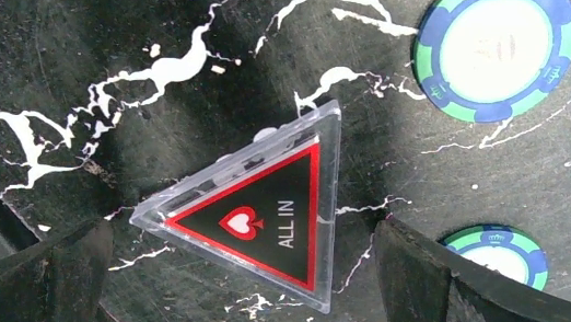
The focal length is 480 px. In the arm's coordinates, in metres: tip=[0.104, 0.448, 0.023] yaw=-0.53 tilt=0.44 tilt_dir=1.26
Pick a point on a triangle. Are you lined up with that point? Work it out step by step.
Triangle: pixel (245, 214)
Spot straight below the gripper: (239, 228)
Offset right in the picture ≈ 0.002 m
Offset up in the picture ≈ 0.007 m
Picture right, in the arm's axes = (cos(yaw), sin(yaw)) = (cos(-0.53), sin(-0.53)) = (0.863, -0.506)
Picture up, in the arm's axes = (-sin(yaw), cos(yaw)) = (0.506, 0.863)
Move = offset right × picture right + offset up × picture up = 0.002 × (0.863, -0.506) + 0.007 × (0.506, 0.863) = (0.005, 0.005) m
New position = tip + move = (0.104, 0.448) + (0.005, 0.005) = (0.109, 0.453) m
Distance to move = √(0.005² + 0.005²) = 0.007 m
Lined up (within 0.02 m)? 0.007 < 0.02, so yes
